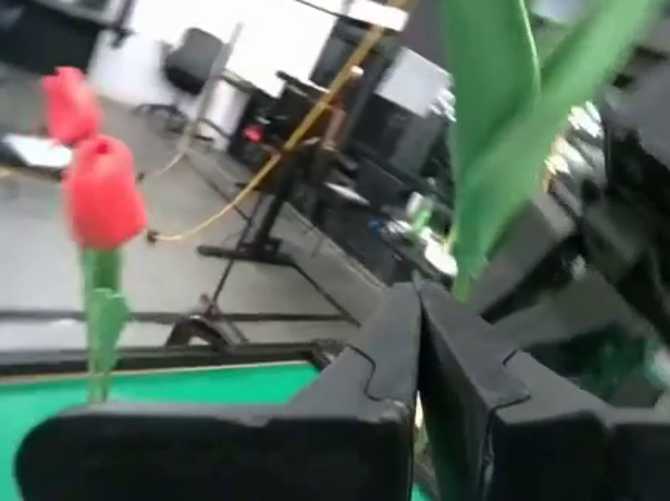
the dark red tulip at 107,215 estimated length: 0.05 meters
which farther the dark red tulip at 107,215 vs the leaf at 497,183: The dark red tulip
